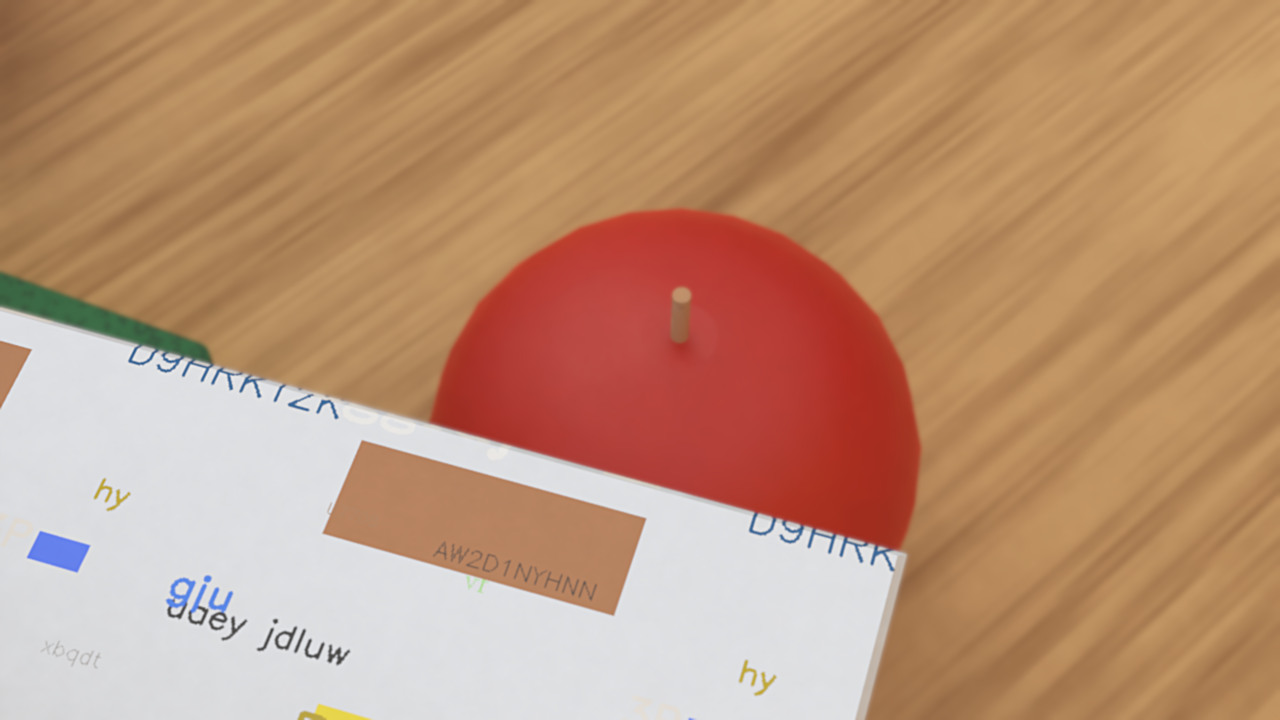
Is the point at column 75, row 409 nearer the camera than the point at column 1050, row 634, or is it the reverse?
the point at column 75, row 409
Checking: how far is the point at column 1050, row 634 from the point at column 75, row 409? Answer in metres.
about 0.193 metres
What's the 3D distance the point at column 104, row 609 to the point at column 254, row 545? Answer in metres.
about 0.014 metres
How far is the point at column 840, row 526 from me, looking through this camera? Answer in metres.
about 0.282 metres
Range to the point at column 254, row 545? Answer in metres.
about 0.176 metres
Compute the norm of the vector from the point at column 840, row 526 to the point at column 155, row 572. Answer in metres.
about 0.127 metres
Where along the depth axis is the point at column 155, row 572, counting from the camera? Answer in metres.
about 0.175 metres
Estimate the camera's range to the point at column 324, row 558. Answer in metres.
about 0.176 metres
